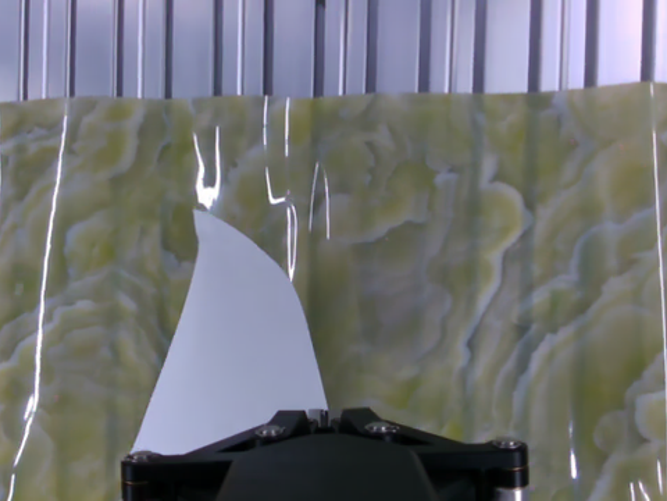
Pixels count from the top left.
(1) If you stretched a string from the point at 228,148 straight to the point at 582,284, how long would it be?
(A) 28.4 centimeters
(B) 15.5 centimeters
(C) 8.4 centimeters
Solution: A
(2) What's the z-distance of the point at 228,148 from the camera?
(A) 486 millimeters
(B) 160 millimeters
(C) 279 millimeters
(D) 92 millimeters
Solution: A
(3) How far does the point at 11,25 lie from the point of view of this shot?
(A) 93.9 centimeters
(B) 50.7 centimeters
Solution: B
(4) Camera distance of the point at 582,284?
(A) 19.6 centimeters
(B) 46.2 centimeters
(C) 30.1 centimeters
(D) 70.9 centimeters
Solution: B
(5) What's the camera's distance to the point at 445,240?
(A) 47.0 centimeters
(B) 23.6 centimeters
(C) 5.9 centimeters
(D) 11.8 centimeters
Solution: A
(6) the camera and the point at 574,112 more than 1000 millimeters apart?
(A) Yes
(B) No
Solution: B
